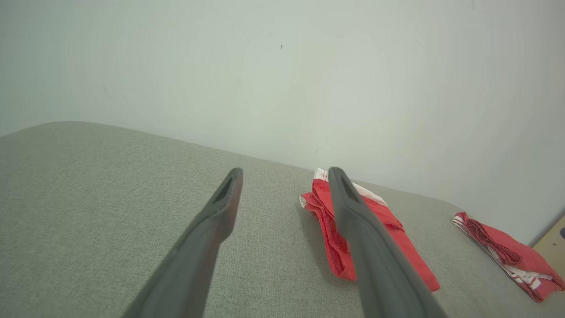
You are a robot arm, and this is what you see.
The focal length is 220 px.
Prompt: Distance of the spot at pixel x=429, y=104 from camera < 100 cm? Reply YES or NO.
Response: YES.

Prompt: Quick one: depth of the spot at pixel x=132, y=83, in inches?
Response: About 21.2 in.

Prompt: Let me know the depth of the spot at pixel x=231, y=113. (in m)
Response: About 0.597 m.

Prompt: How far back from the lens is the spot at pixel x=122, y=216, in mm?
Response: About 243 mm.

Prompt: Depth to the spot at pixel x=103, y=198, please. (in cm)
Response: About 25.9 cm.

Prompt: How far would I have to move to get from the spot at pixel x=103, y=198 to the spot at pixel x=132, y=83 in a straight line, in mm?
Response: About 416 mm.

